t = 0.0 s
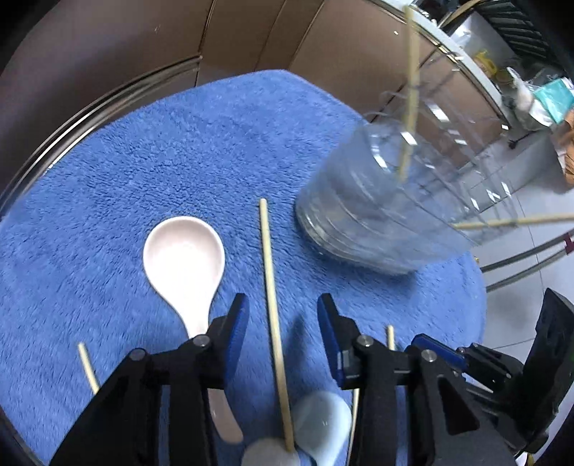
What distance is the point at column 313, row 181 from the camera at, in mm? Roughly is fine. 161
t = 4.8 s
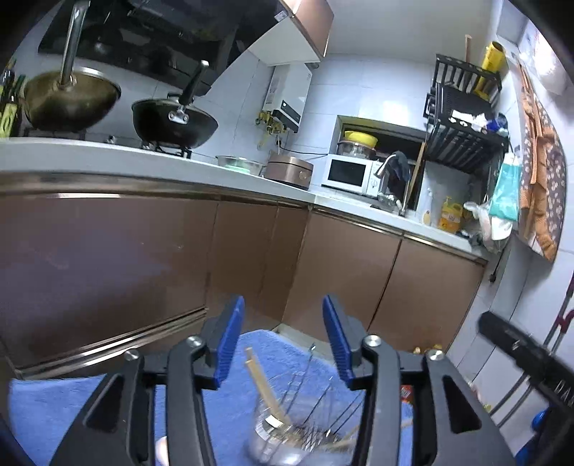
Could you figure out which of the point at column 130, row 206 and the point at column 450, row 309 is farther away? point at column 450, row 309
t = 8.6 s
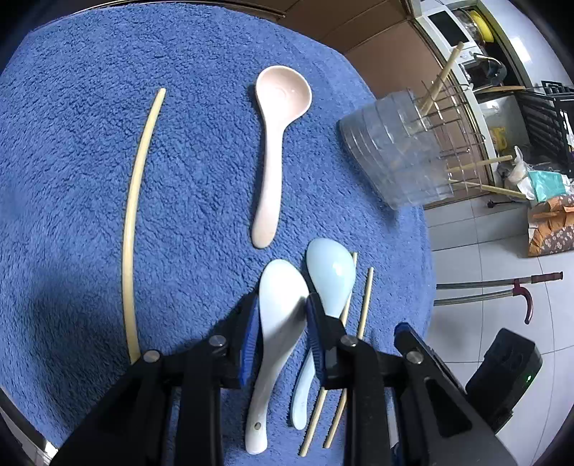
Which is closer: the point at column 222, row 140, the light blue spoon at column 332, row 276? point at column 222, row 140
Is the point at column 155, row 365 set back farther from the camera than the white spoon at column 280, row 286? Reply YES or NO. NO.
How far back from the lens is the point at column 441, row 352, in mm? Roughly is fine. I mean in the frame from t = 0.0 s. 126
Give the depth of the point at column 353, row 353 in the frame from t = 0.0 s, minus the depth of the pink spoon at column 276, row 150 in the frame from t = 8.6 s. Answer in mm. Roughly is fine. -60
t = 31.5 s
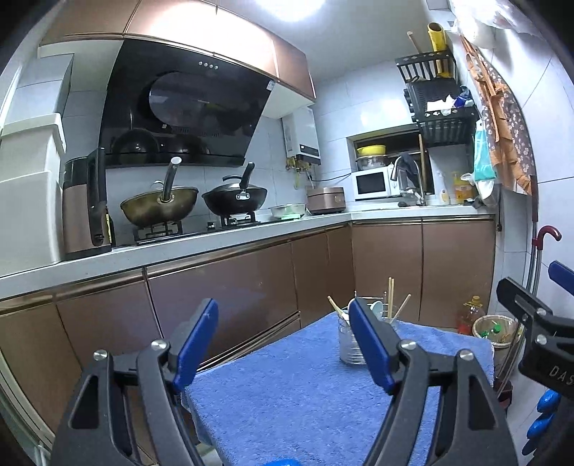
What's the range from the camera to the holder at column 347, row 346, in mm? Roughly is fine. 463
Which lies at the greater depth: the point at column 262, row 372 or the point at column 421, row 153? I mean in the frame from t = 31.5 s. point at column 421, row 153
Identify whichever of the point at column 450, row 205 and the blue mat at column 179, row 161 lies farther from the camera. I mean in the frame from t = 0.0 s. blue mat at column 179, row 161
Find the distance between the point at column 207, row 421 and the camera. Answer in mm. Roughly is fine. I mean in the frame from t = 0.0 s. 44
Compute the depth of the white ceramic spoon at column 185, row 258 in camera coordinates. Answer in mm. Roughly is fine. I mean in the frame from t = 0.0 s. 121
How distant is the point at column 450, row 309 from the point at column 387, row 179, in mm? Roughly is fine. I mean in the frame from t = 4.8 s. 881
